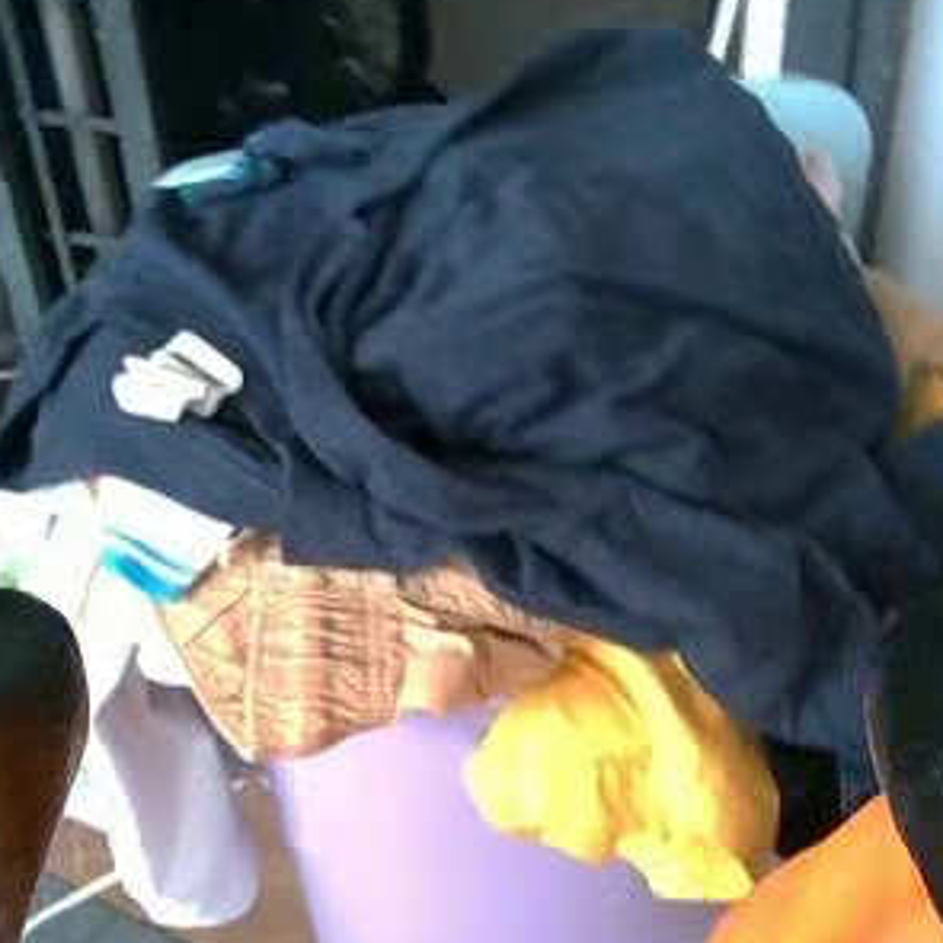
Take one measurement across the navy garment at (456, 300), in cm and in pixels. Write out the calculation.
Physical span ~ 27.7 cm
Edges: (159, 194), (884, 453)
Apparent span = sqrt((884 - 159)**2 + (453 - 194)**2) = 770 px
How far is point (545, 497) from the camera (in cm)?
37.2
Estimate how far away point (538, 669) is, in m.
0.38
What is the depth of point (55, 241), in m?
1.37
